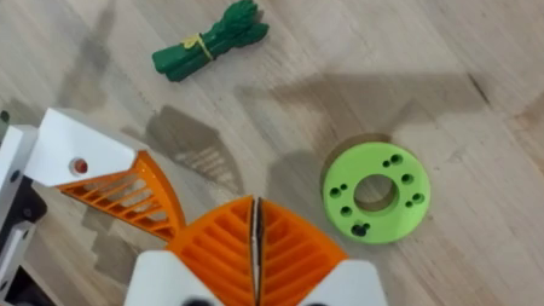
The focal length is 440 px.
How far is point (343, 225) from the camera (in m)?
0.386
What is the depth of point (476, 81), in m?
0.362
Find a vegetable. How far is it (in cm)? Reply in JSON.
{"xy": [210, 39], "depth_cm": 36.2}
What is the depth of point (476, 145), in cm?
37.4
